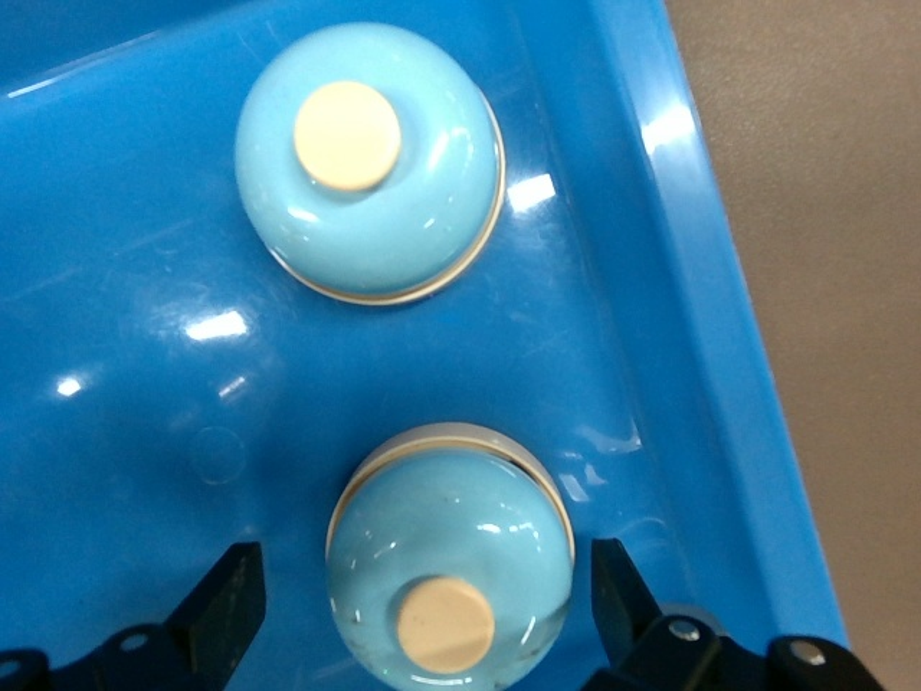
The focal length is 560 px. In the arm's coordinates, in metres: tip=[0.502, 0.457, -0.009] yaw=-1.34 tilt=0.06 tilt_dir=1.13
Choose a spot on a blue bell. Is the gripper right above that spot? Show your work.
Blue bell: pixel (449, 565)
Spot straight below the gripper: (427, 550)
Error right in the picture ~ 0.010 m
Error up in the picture ~ 0.019 m (measured parallel to the ground, though from here the point appears below the landing spot)
Picture right, in the arm's axes = (cos(yaw), sin(yaw)) = (cos(-1.34), sin(-1.34)) = (0.229, -0.973)
Picture up, in the arm's axes = (-sin(yaw), cos(yaw)) = (0.973, 0.229)
Move = error right * picture right + error up * picture up = 0.010 * (0.229, -0.973) + 0.019 * (0.973, 0.229) = (0.021, -0.005) m
Target = tip + move = (0.502, 0.457) + (0.021, -0.005) = (0.523, 0.452) m
Distance to move = sqrt(0.021**2 + (-0.005)**2) = 0.022 m
Lined up (within 0.02 m)? 0.022 >= 0.02, so no
